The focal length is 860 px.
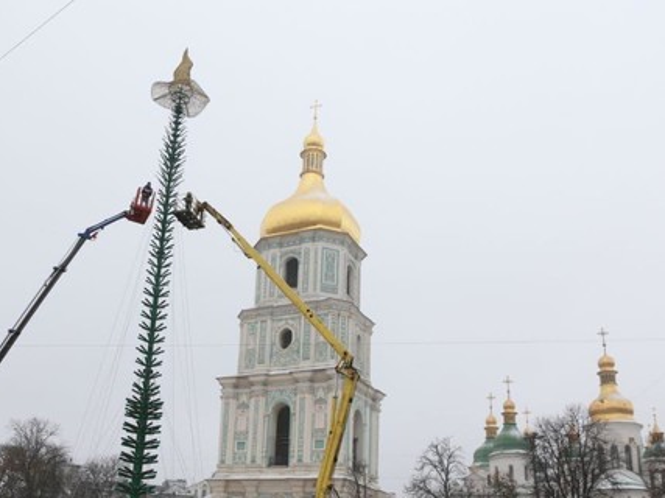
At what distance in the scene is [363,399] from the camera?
159 feet

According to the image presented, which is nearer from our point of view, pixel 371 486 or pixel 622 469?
pixel 371 486

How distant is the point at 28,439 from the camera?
58655 mm

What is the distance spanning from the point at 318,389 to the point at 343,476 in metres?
4.71

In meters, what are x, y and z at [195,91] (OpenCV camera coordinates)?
(-3.29, -3.79, 20.35)

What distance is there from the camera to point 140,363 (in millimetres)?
17535

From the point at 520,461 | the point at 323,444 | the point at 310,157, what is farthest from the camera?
the point at 520,461

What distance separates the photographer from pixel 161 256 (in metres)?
18.0

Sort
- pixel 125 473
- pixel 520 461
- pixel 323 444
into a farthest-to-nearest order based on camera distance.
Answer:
pixel 520 461
pixel 323 444
pixel 125 473

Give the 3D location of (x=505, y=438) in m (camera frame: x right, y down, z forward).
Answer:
(14.26, 15.66, 71.85)

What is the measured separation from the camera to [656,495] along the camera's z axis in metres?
45.0

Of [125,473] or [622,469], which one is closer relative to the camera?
[125,473]

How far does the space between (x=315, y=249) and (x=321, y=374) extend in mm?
7800

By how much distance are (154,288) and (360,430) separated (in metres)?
31.9

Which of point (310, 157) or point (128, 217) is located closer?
point (128, 217)

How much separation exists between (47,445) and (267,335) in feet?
73.1

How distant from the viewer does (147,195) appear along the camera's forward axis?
20.0 m

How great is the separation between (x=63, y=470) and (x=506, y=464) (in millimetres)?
35097

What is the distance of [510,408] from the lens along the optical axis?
245 ft

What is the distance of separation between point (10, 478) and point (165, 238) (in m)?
42.9

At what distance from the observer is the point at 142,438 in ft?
56.1

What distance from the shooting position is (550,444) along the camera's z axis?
44792 millimetres

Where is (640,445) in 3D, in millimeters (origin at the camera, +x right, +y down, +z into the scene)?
(25658, 16437, 73134)
